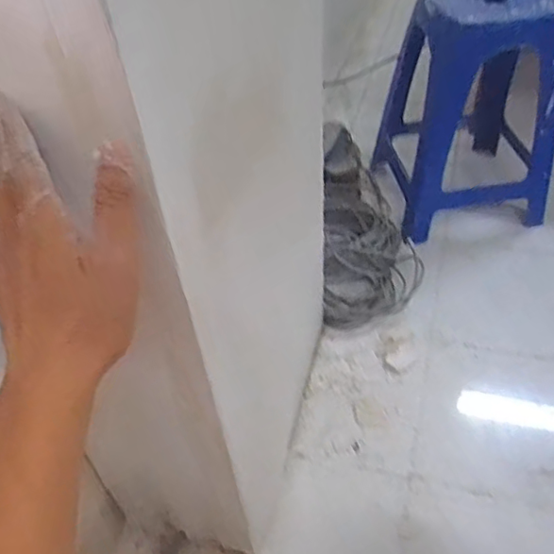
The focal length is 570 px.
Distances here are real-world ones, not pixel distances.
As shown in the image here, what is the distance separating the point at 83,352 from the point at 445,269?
1105mm

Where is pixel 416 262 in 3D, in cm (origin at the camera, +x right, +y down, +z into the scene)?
(29.2, -2.8, 118.9)

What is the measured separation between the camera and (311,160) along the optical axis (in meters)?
0.82

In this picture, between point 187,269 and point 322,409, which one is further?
point 322,409

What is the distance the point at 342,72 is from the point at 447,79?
83.7cm

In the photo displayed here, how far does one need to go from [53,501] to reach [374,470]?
29.23 inches

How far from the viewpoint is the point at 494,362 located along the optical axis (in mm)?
1063

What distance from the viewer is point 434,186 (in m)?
1.22

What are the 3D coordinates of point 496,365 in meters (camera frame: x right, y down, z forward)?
(0.414, 0.167, 1.054)

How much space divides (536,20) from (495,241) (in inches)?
17.69

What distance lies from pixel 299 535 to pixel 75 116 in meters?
0.72

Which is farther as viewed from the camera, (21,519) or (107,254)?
(107,254)

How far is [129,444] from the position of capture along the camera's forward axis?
68.0 cm

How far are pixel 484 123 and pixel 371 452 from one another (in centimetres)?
91.1

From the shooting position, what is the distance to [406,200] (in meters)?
1.30

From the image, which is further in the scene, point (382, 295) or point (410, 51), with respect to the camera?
point (410, 51)

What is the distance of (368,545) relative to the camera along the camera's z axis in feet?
2.78

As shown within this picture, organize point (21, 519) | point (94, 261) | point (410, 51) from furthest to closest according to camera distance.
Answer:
point (410, 51)
point (94, 261)
point (21, 519)

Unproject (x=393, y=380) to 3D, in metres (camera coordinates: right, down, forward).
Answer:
(0.218, 0.195, 1.052)

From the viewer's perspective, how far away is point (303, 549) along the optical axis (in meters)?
0.84

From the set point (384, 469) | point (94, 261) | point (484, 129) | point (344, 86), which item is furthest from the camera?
point (344, 86)

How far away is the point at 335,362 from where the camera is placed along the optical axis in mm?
1098

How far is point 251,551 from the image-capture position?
82.8cm
